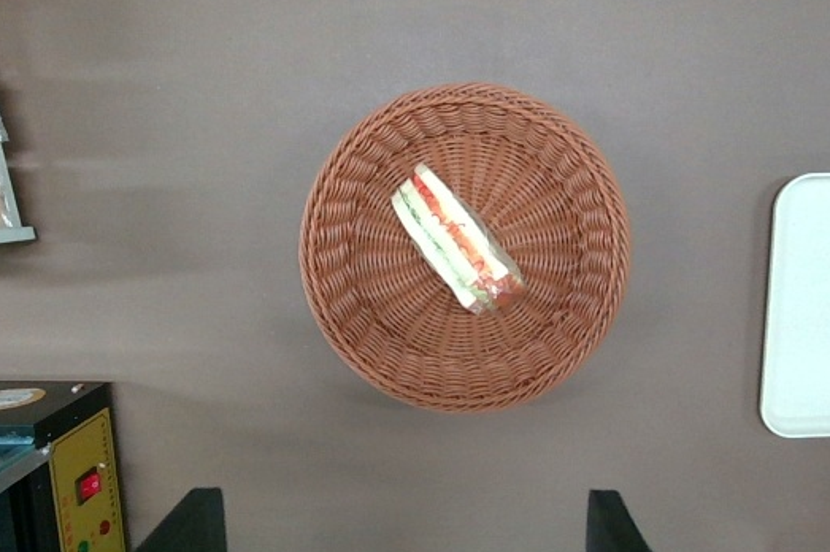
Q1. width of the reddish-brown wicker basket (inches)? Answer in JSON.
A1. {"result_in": 11.4}

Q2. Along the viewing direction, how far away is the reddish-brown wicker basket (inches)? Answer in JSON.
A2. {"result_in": 22.5}

